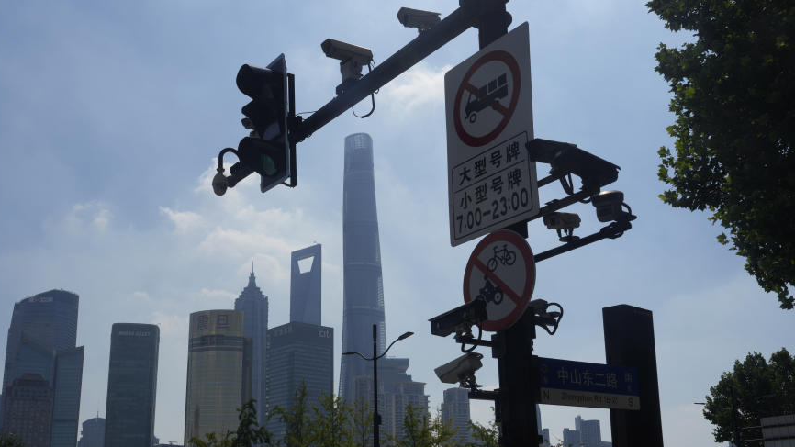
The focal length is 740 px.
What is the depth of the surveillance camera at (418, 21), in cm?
625.0
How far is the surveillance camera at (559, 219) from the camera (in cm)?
556.6
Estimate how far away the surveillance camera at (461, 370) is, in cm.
535.2
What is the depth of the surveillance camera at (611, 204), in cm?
551.2
